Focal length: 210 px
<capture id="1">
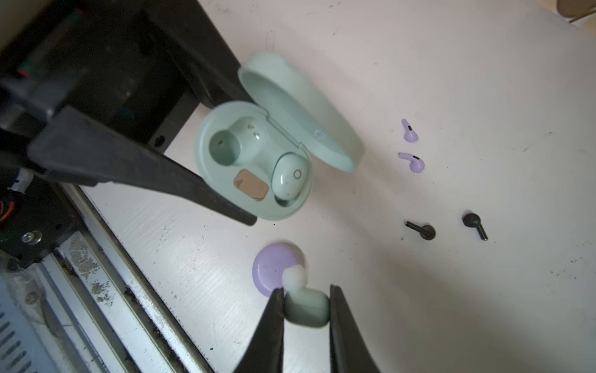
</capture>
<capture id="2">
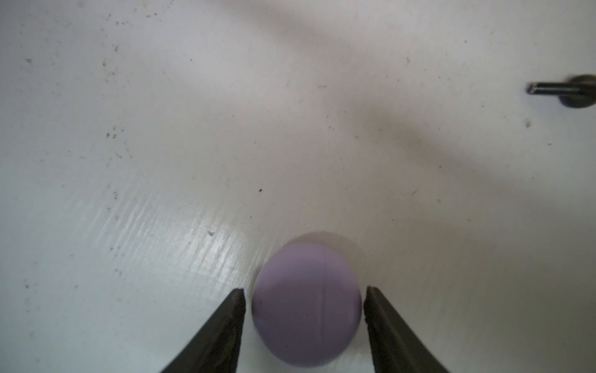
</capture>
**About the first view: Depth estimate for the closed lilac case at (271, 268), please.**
Depth: 208 mm.

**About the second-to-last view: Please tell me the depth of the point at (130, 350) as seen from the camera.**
Looks like 200 mm.

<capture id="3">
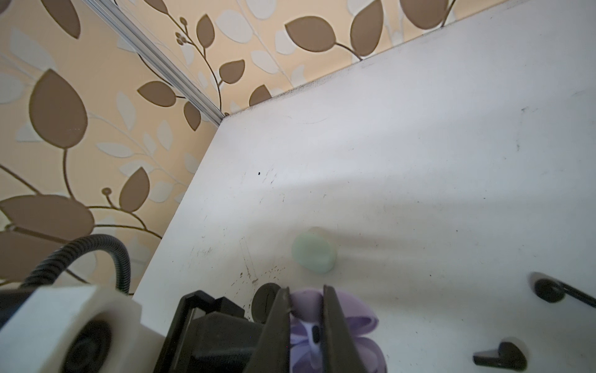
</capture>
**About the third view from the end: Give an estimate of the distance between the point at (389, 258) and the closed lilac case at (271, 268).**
It comes to 132 mm.

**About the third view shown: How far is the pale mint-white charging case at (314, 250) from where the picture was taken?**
The depth is 262 mm.

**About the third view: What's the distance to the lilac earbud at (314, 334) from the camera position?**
About 90 mm from the camera.

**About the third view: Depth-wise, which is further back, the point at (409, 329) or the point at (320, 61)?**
The point at (320, 61) is deeper.

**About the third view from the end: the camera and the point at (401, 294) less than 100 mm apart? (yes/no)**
no

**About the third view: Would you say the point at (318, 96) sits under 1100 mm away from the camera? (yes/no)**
yes

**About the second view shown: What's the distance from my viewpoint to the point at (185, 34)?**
It's roughly 107 mm from the lens.

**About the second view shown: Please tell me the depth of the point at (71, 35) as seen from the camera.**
105 mm or so.

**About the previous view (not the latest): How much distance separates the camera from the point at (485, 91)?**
The point at (485, 91) sits about 114 mm away.

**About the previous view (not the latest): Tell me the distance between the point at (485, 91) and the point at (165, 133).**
Close to 170 mm.

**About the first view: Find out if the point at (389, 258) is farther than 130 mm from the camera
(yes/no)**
yes

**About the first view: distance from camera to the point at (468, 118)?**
Approximately 295 mm.

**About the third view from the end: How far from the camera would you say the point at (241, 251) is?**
Estimated at 231 mm.

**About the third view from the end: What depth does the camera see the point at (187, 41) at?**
About 85 mm from the camera.

